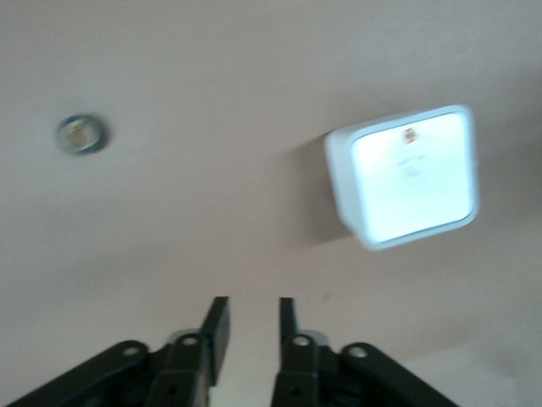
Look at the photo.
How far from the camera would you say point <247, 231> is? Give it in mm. Looks like 501mm.
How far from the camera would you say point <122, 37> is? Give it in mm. Looks like 417mm.
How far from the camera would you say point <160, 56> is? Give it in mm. Looks like 427mm.
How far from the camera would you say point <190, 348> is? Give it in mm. Looks like 114mm.
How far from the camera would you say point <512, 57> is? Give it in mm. Looks like 474mm.
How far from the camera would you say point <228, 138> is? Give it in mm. Looks like 463mm.
